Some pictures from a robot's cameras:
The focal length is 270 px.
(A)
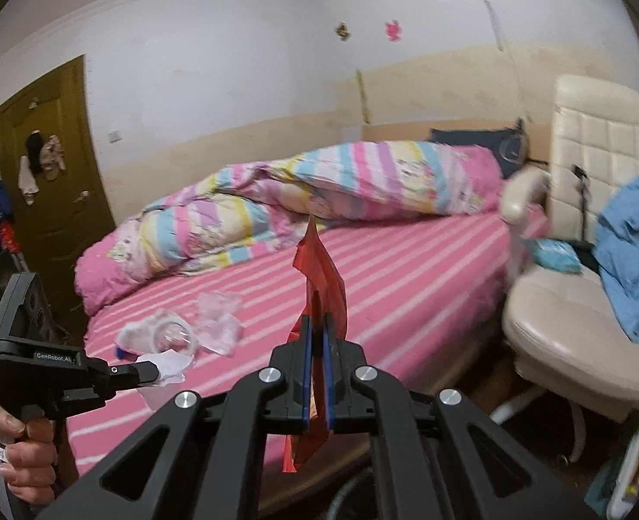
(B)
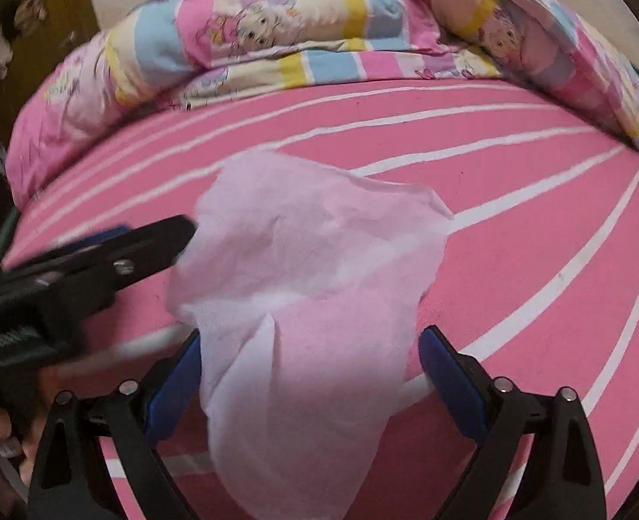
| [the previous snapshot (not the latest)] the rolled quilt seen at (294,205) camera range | 90.9 centimetres |
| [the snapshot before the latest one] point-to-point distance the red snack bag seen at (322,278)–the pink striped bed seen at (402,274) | 52.9 centimetres |
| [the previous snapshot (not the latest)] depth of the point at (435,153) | 93.9 centimetres |
